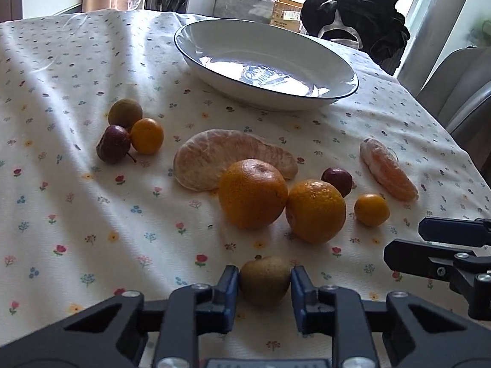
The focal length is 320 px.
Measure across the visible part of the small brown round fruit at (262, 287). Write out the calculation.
Physical size ~ 2.7 cm
Opposite edges: (260, 307), (267, 257)
Size in the image = sqrt((267 - 260)**2 + (307 - 257)**2) = 50 px
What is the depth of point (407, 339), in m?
0.069
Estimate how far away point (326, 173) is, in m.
0.231
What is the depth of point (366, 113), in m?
0.358
